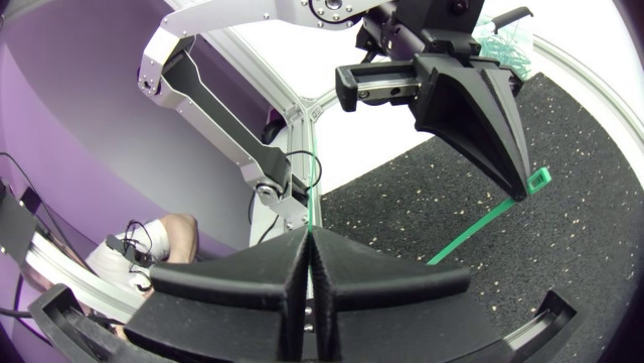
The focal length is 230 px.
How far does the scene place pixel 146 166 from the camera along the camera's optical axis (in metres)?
1.085

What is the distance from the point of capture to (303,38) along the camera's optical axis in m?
0.600

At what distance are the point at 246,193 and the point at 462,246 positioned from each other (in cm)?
161.4

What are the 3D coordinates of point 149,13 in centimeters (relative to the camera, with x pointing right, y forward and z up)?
(-135.0, 118.8, 129.4)

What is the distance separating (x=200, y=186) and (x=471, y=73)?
153.8cm

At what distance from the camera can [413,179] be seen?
369 millimetres

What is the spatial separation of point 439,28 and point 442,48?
1.5 centimetres

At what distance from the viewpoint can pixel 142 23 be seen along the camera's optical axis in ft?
3.844

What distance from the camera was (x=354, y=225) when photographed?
15.43 inches

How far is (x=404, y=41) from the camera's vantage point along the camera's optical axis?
0.428 ft

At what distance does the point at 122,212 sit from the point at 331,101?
4.641ft

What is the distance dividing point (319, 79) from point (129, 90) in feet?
4.359

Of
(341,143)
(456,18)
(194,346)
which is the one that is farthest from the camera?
(341,143)

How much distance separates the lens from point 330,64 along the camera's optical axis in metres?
0.664

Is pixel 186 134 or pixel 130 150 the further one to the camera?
pixel 186 134

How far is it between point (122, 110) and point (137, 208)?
61.7 cm

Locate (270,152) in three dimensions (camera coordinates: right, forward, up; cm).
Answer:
(-7.6, 40.7, 3.1)

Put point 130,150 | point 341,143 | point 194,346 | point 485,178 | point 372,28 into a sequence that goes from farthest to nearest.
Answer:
point 130,150
point 341,143
point 485,178
point 372,28
point 194,346

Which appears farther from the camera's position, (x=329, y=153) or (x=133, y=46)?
(x=133, y=46)

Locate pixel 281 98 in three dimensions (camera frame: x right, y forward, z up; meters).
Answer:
(-0.098, 0.690, 0.225)

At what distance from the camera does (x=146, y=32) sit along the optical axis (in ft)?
4.081

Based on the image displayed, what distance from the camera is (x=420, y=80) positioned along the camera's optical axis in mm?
118

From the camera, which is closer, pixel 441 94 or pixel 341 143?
pixel 441 94
